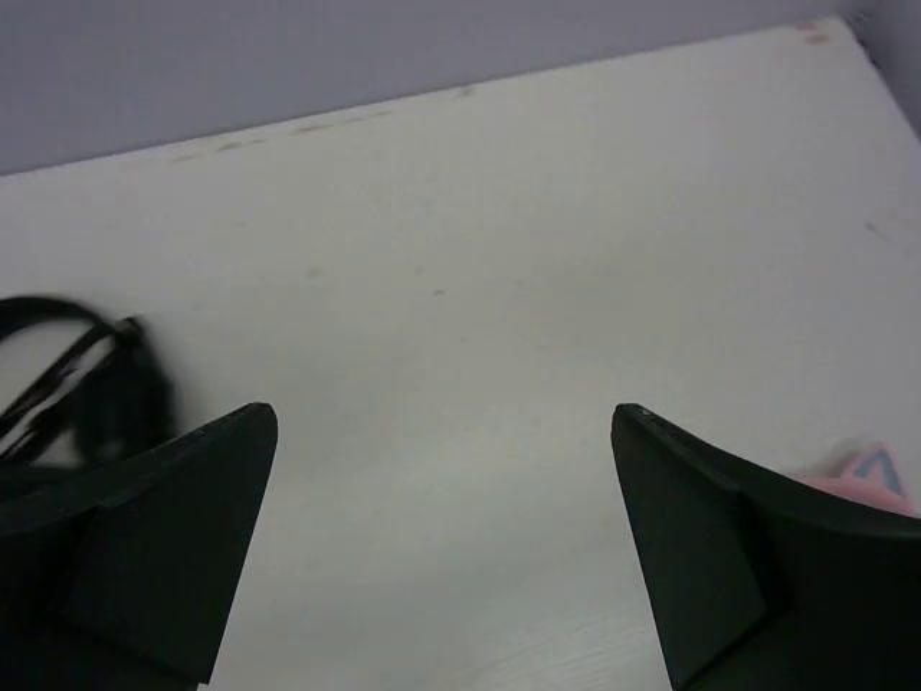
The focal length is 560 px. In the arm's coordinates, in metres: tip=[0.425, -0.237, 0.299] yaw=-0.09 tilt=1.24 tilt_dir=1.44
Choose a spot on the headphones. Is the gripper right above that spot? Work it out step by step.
Headphones: pixel (117, 411)
Spot straight below the gripper: (424, 508)
Offset right in the picture ≈ -0.207 m
Offset up in the picture ≈ 0.058 m
Picture right, in the arm's axes = (cos(yaw), sin(yaw)) = (cos(-0.09), sin(-0.09)) = (0.996, -0.090)
Picture up, in the arm's axes = (-sin(yaw), cos(yaw)) = (0.090, 0.996)
Move = offset right × picture right + offset up × picture up = -0.207 × (0.996, -0.090) + 0.058 × (0.090, 0.996) = (-0.201, 0.076) m
Goal = tip + move = (0.425, -0.237) + (-0.201, 0.076) = (0.224, -0.161) m
Distance to move = √((-0.201)² + 0.076²) = 0.215 m
Lined up (within 0.02 m)? 0.215 ≥ 0.02, so no
